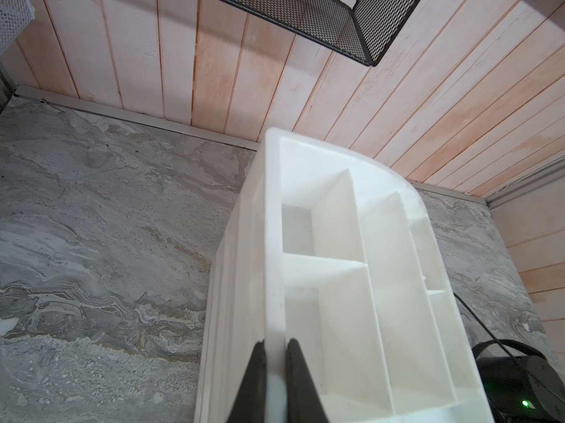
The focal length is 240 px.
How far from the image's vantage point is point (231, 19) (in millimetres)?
336

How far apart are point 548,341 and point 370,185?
2.291ft

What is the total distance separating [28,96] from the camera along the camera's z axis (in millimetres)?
362

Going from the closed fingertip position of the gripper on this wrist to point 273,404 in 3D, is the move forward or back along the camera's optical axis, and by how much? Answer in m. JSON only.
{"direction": "back", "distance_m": 0.019}

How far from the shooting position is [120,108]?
41.0 centimetres

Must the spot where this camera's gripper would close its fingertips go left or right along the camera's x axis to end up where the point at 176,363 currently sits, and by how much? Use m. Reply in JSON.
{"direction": "left", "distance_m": 0.127}

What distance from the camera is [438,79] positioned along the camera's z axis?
43.1cm

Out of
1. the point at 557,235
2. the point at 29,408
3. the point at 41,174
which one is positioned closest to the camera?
the point at 29,408

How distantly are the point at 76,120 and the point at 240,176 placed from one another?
26.6cm

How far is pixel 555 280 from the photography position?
2.005ft

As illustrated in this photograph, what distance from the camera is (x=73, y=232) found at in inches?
11.83

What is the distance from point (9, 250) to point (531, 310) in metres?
0.977

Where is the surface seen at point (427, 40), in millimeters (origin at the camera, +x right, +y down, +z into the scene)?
(224, -248, 379)

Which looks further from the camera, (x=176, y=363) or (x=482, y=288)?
(x=482, y=288)

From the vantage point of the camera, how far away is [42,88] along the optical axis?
0.386 meters

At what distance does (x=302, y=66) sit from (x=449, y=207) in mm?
514

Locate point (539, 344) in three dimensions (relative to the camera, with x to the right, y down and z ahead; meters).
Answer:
(0.570, 0.276, 0.535)

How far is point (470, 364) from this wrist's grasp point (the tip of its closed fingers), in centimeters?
16.2

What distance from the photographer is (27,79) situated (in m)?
0.373

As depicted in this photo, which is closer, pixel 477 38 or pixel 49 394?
pixel 49 394

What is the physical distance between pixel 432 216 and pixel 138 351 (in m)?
0.640

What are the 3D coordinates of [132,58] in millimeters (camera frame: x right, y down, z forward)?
(-232, -221, 364)

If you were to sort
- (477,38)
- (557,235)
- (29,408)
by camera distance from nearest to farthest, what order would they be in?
(29,408), (477,38), (557,235)

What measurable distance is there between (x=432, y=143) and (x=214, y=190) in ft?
1.620

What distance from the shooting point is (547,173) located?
0.636 m

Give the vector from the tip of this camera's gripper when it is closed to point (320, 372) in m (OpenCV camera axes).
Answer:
(0.032, 0.069, 0.096)

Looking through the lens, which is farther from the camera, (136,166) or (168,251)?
(136,166)
